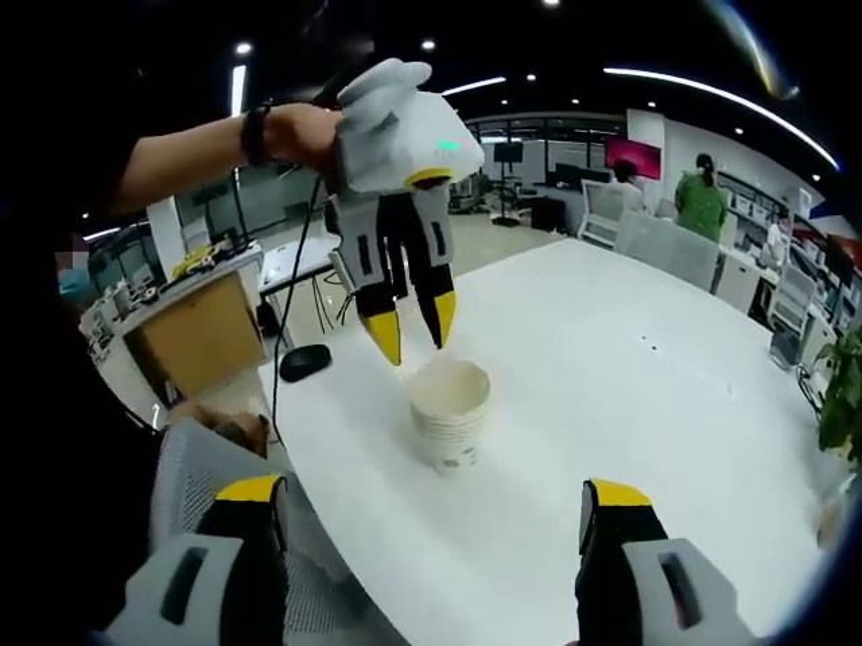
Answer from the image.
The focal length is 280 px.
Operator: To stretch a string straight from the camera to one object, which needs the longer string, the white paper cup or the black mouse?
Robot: the black mouse
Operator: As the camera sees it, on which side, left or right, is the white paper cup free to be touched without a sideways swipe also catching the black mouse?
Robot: right
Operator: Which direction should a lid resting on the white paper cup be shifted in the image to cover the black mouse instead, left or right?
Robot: left
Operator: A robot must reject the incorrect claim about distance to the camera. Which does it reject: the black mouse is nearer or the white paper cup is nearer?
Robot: the black mouse is nearer
